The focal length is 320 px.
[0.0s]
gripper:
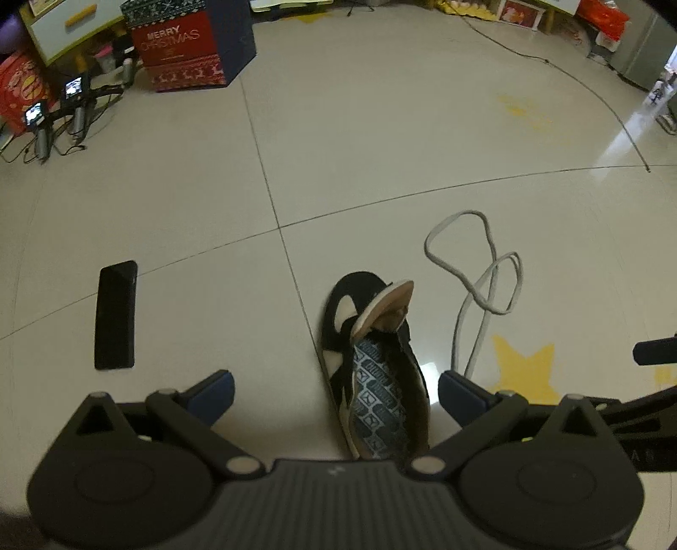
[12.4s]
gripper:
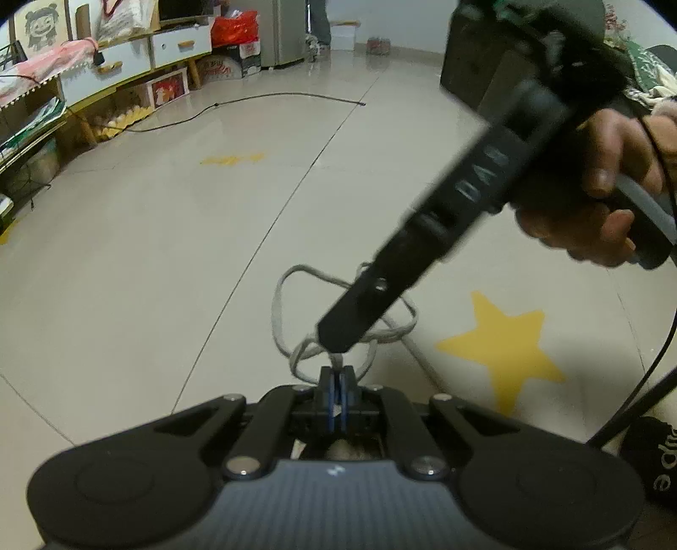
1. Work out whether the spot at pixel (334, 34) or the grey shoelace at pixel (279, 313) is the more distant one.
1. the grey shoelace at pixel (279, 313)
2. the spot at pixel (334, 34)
2
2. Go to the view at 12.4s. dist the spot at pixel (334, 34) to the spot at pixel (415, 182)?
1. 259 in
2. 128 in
2
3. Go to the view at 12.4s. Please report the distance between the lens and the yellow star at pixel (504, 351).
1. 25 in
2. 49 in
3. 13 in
3
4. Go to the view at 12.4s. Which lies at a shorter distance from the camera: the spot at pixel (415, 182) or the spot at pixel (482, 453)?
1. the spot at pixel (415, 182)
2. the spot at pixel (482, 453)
2
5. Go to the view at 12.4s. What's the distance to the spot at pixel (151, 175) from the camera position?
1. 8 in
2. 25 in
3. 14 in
2
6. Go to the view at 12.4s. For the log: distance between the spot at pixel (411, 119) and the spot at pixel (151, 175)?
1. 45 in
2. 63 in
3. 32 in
3
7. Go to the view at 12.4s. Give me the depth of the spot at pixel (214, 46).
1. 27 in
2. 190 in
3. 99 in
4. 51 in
4
